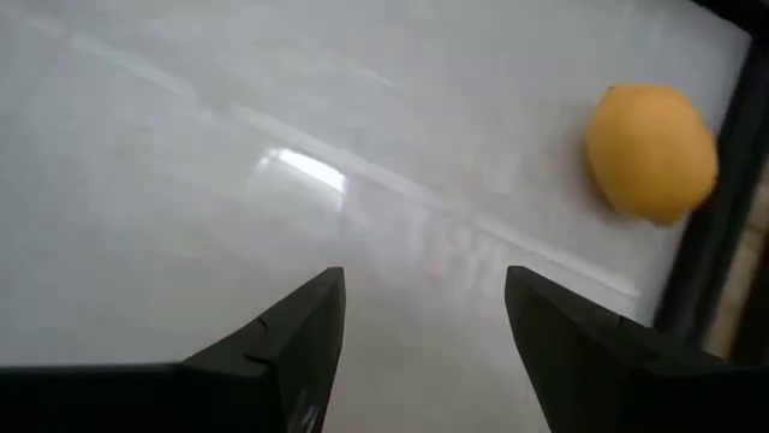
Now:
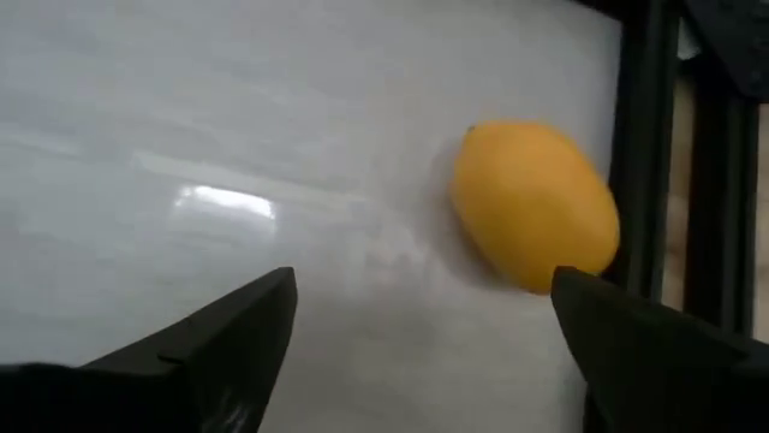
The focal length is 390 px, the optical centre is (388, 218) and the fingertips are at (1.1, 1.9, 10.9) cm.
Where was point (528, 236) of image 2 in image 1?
[646, 171]
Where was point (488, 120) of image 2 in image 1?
[625, 83]
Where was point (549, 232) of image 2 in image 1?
[662, 167]
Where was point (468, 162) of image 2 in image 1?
[606, 111]
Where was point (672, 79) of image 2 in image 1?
out of view
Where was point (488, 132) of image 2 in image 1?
[626, 92]
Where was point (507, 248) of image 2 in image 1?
[625, 178]
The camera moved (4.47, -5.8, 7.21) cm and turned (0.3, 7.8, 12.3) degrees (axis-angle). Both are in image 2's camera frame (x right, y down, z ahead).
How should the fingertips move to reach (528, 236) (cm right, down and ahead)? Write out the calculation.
Same point in image 1: (646, 171)
Lens distortion: small
Corrected for the turn = (646, 171) rotated by (-0.3, -7.8, -12.3) degrees = (562, 132)
Parallax in y = 132 - 236 = -104 px
Pixels from centre = 132 - 218 = -86 px
Depth = (focal length * move down - pixels from centre * move ahead) / parallax = (390 * (-5.8) - (-86) * 7.21) / (-104) = (-2262 - (-620.06)) / (-104) = -1641.94 / (-104) = 15.8 cm
Right of the camera = (x - centre x) * depth / focal length = (528 - 388) * 15.8 / 390 = 5.7 cm
Down from the camera = (y - centre y) * depth / focal length = (236 - 218) * 15.8 / 390 = 0.7 cm
Offset = (right, down, depth) - fingertips = (5.7, 0.7, 15.8) - (1.1, 1.9, 10.9) = (4.6, -1.2, 4.9) cm
Between the fingers? no
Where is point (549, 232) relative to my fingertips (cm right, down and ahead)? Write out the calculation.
Same point in image 1: (662, 167)
Lens distortion: small
Corrected for the turn = (662, 167) rotated by (-0.3, -7.8, -12.3) degrees = (574, 126)
Parallax in y = 126 - 232 = -106 px
Pixels from centre = 126 - 218 = -92 px
Depth = (focal length * move down - pixels from centre * move ahead) / parallax = (390 * (-5.8) - (-92) * 7.21) / (-106) = (-2262 - (-663.32)) / (-106) = -1598.68 / (-106) = 15.1 cm
Right of the camera = (x - centre x) * depth / focal length = (549 - 388) * 15.1 / 390 = 6.2 cm
Down from the camera = (y - centre y) * depth / focal length = (232 - 218) * 15.1 / 390 = 0.5 cm
Offset = (right, down, depth) - fingertips = (6.2, 0.5, 15.1) - (1.1, 1.9, 10.9) = (5.1, -1.4, 4.2) cm
Between the fingers? no
